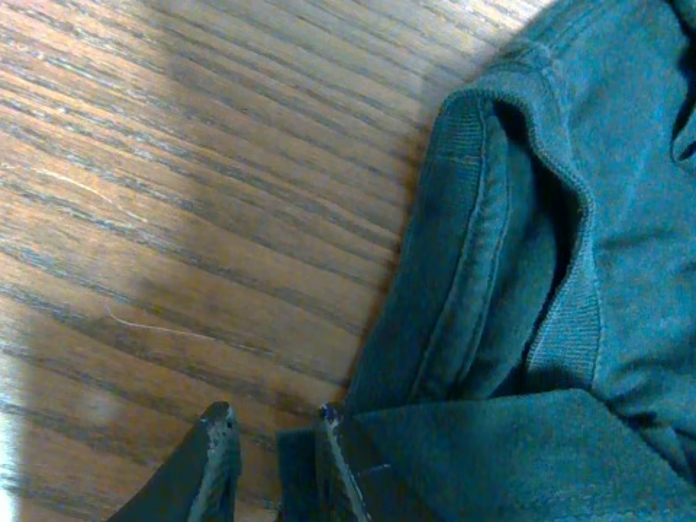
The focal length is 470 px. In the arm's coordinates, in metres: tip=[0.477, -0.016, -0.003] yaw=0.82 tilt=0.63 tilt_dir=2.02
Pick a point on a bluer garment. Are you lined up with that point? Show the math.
Bluer garment: at (544, 398)
Going straight down, the gripper lands at: (268, 423)
Gap right in the picture: about 0.060 m
Gap up in the picture: about 0.004 m
Picture right, in the arm's axes = (cos(yaw), sin(yaw)) = (cos(0.82), sin(0.82)) = (0.682, 0.731)
Picture up, in the arm's axes = (-sin(yaw), cos(yaw)) = (-0.731, 0.682)
Move = gap right * picture right + gap up * picture up = 0.060 * (0.682, 0.731) + 0.004 * (-0.731, 0.682) = (0.038, 0.047) m
Target = tip + move = (0.477, -0.016) + (0.038, 0.047) = (0.515, 0.031) m
Length of the move = sqrt(0.038^2 + 0.047^2) = 0.060 m
Lined up (within 0.02 m)? 0.060 >= 0.02, so no
